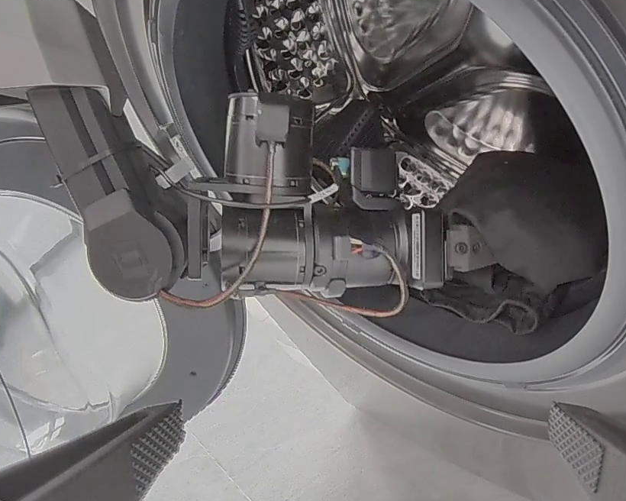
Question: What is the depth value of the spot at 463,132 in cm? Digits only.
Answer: 48.0

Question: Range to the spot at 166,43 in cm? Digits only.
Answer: 21.6

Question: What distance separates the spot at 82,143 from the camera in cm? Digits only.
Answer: 19.3

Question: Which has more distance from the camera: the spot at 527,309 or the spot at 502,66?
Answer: spot at 502,66

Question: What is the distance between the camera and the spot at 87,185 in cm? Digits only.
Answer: 19.8

